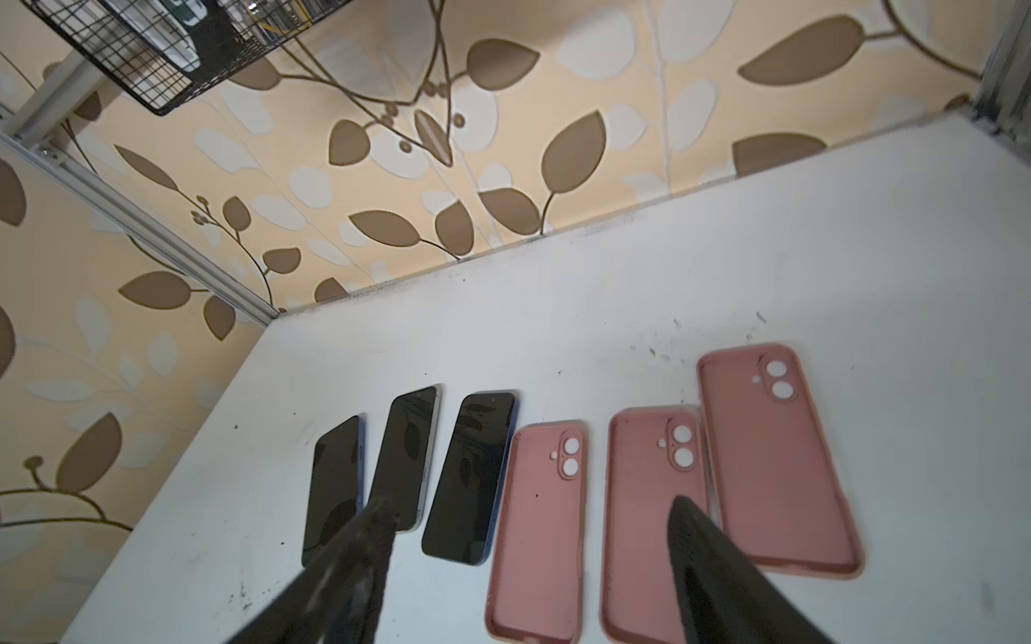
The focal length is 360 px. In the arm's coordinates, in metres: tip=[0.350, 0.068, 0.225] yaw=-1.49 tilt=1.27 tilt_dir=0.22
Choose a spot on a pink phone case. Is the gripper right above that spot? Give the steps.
Pink phone case: at (538, 555)
Spot straight below the gripper: (658, 618)
Offset right in the image ≈ -0.084 m
Offset up in the image ≈ 0.042 m
Image right, in the arm's axes = (cos(yaw), sin(yaw)) = (cos(-1.49), sin(-1.49)) = (0.081, -0.997)
Image up, in the arm's axes = (-sin(yaw), cos(yaw)) = (0.997, 0.081)
Move = offset right × image right + offset up × image up = -0.084 × (0.081, -0.997) + 0.042 × (0.997, 0.081) = (0.035, 0.087) m
New position = tip + move = (0.350, 0.068) + (0.035, 0.087) = (0.385, 0.155) m
Distance to move = √(0.035² + 0.087²) = 0.094 m
Lined up (within 0.02 m)? 0.094 ≥ 0.02, so no
